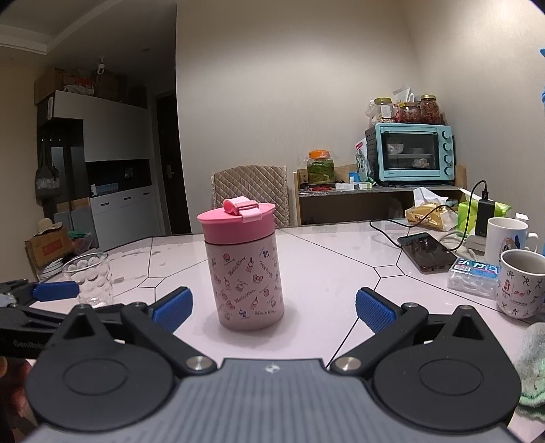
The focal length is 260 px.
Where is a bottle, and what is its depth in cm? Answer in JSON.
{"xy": [246, 272], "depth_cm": 26.9}
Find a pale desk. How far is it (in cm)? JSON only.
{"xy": [341, 258], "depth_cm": 48.1}
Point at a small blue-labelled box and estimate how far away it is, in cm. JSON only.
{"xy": [473, 276], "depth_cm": 26.9}
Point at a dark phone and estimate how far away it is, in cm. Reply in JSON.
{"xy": [426, 250], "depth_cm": 41.7}
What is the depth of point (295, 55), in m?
1.293
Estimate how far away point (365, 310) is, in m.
0.122
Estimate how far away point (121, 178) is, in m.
2.653
